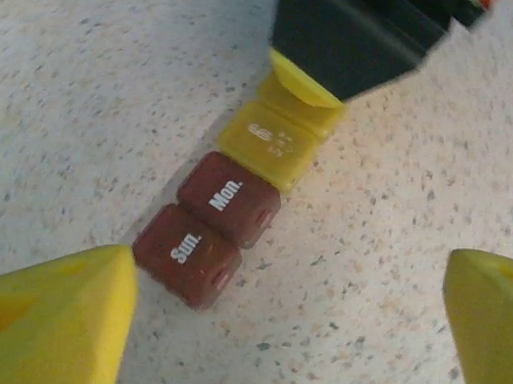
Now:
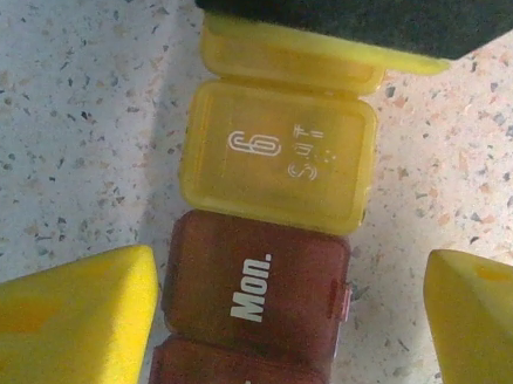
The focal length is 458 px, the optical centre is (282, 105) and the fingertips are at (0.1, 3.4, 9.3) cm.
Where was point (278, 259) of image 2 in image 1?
[244, 186]
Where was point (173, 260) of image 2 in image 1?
[196, 168]
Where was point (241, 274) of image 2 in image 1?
[224, 186]
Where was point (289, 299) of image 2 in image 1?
[241, 205]
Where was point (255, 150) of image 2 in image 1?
[259, 135]
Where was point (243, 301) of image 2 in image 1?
[218, 198]
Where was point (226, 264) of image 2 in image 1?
[219, 179]
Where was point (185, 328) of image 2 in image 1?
[184, 201]
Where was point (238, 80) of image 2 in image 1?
[265, 106]
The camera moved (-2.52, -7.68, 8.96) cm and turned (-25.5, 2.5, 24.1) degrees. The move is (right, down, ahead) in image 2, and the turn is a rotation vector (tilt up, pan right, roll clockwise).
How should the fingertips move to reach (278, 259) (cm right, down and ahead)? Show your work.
Same point in image 1: (244, 186)
Lens distortion: small
Without the rotation = (244, 186) rotated by (25.5, -2.5, -24.1) degrees = (217, -2)
Disparity in y = -2 − 259 = -261 px
Pixels from centre = -2 − 105 = -107 px
Depth = (focal length × move down − pixels from centre × move ahead) ÷ disparity = (458 × (-7.68) − (-107) × 8.96) ÷ (-261) = (-3517.44 − (-958.72)) ÷ (-261) = -2558.72 ÷ (-261) = 9.8 cm
Right of the camera = (x − centre x) × depth ÷ focal length = (278 − 282) × 9.8 ÷ 458 = -0.1 cm
Down from the camera = (y − centre y) × depth ÷ focal length = (259 − 105) × 9.8 ÷ 458 = 3.3 cm
Offset = (right, down, depth) − fingertips = (-0.1, 3.3, 9.8) − (0.1, 3.4, 9.3) = (-0.2, -0.1, 0.5) cm
Between the fingers? yes
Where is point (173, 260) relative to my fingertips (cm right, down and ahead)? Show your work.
Same point in image 1: (196, 168)
Lens distortion: small
Without the rotation = (196, 168) rotated by (25.5, -2.5, -24.1) degrees = (164, 1)
Disparity in y = 1 − 260 = -259 px
Pixels from centre = 1 − 105 = -104 px
Depth = (focal length × move down − pixels from centre × move ahead) ÷ disparity = (458 × (-7.68) − (-104) × 8.96) ÷ (-259) = (-3517.44 − (-931.84)) ÷ (-259) = -2585.6 ÷ (-259) = 10.0 cm
Right of the camera = (x − centre x) × depth ÷ focal length = (173 − 282) × 10.0 ÷ 458 = -2.4 cm
Down from the camera = (y − centre y) × depth ÷ focal length = (260 − 105) × 10.0 ÷ 458 = 3.4 cm
Offset = (right, down, depth) − fingertips = (-2.4, 3.4, 10.0) − (0.1, 3.4, 9.3) = (-2.5, 0.0, 0.7) cm
Between the fingers? maybe
